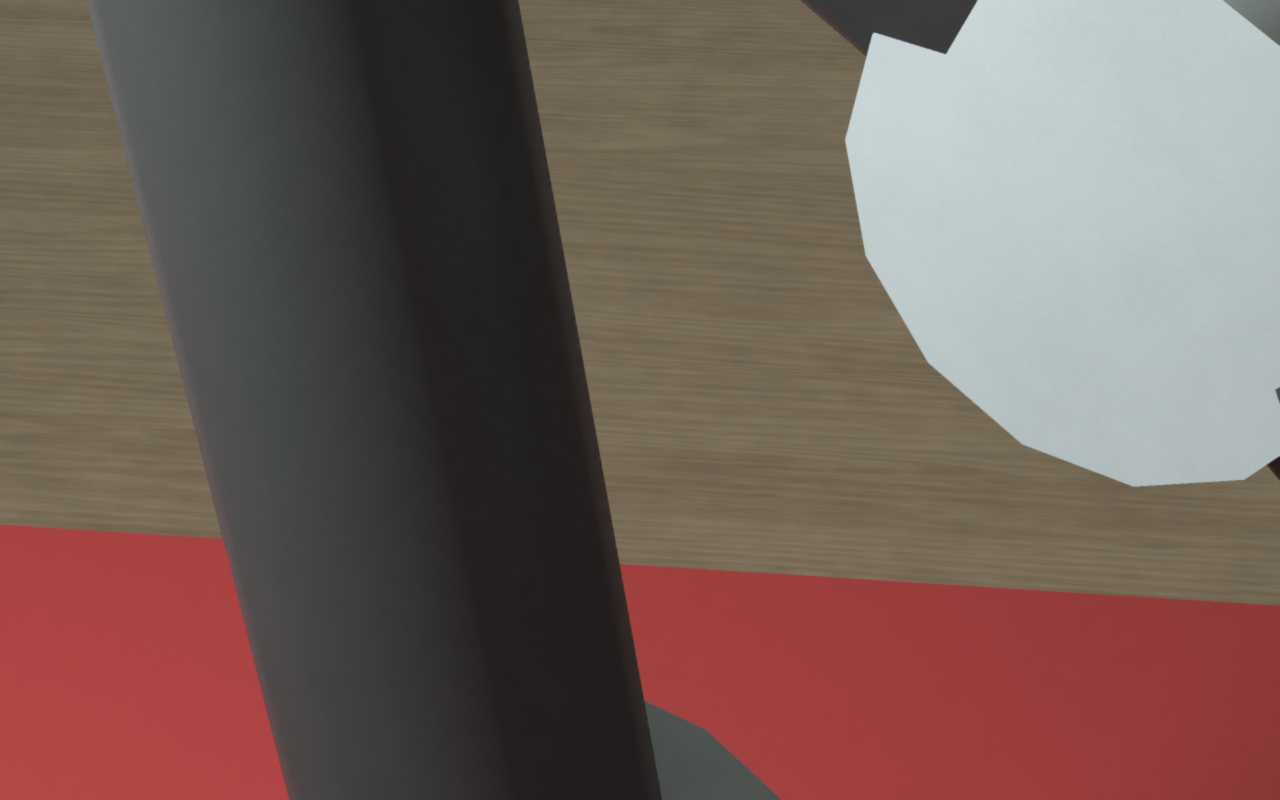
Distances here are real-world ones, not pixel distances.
How far does the point at (746, 647) sit from the point at (1085, 679)?

4.8 in

Judging by depth only, is the point at (415, 539) nearer to the viewer than the point at (1161, 690)?

Yep

What's the camera depth reading for the point at (367, 481)?

22.5 in

What depth would a depth sensor at the camera report for the point at (746, 647)?

40.7 in

For the point at (1085, 679) and the point at (462, 301), how much farther from the camera is the first?

18.0 in

What is the Euclidean distance between the point at (1161, 690) and the point at (415, 539)?

19.6 in

